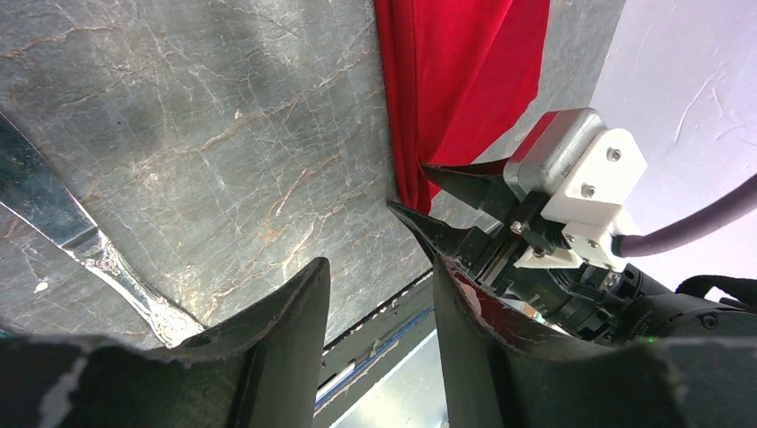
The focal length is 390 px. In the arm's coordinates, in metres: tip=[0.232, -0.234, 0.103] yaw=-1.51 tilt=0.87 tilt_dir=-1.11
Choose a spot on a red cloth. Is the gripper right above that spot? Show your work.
Red cloth: pixel (461, 46)
Spot straight below the gripper: (245, 183)
Error right in the picture ~ 0.183 m
Error up in the picture ~ 0.046 m
Picture right, in the arm's axes = (cos(yaw), sin(yaw)) = (cos(-1.51), sin(-1.51)) = (0.061, -0.998)
Picture up, in the arm's axes = (-sin(yaw), cos(yaw)) = (0.998, 0.061)
Move = error right * picture right + error up * picture up = 0.183 * (0.061, -0.998) + 0.046 * (0.998, 0.061) = (0.057, -0.180) m
Goal = tip + move = (0.232, -0.234) + (0.057, -0.180) = (0.289, -0.414) m
Length of the move = sqrt(0.057**2 + (-0.180)**2) = 0.189 m
Lined up (within 0.02 m)? 0.189 >= 0.02, so no
